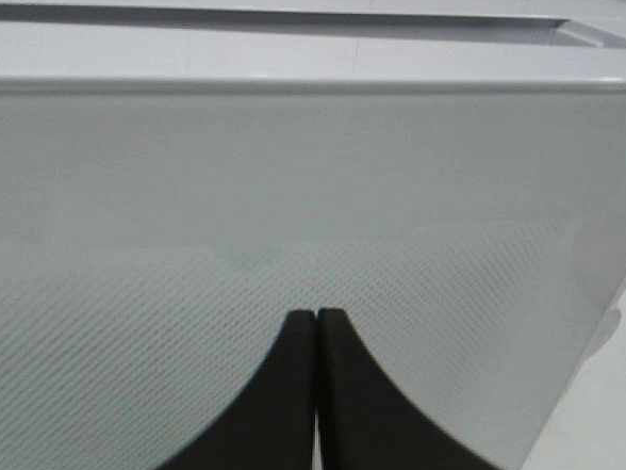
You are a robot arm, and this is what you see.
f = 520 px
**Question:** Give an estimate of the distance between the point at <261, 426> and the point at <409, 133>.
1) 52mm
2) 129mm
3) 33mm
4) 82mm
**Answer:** 4

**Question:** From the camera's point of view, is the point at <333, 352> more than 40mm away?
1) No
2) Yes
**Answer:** 2

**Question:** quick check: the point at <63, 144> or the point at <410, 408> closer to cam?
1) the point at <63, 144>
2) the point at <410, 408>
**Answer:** 2

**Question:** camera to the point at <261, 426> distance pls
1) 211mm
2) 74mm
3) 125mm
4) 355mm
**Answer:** 2

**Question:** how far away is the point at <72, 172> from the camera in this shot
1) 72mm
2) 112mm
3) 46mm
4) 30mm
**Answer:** 2

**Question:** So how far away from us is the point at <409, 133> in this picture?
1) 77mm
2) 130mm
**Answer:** 2

